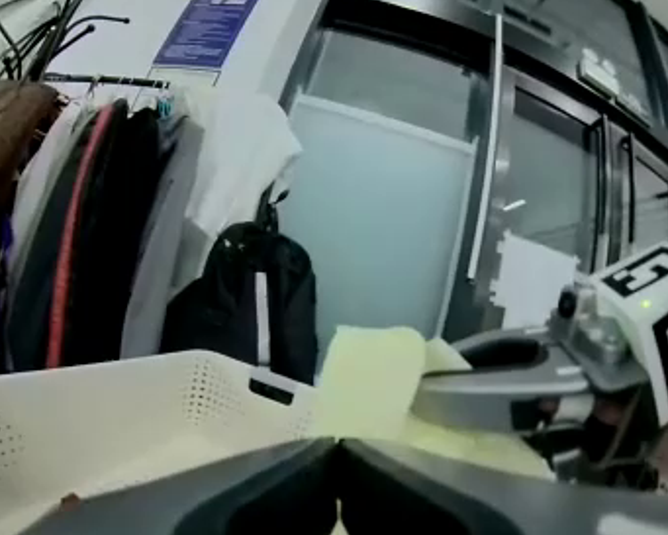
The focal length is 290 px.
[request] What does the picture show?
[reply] A robot gripper holds a pale yellow cloth beside a white plastic basket, with hanging clothes, a black bag and glass doors in the background.
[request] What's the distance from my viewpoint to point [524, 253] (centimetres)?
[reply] 122.6
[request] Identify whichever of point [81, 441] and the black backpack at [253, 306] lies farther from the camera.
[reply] black backpack at [253, 306]
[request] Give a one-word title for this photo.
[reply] Robotics
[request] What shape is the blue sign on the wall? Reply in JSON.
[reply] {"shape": "rectangle"}
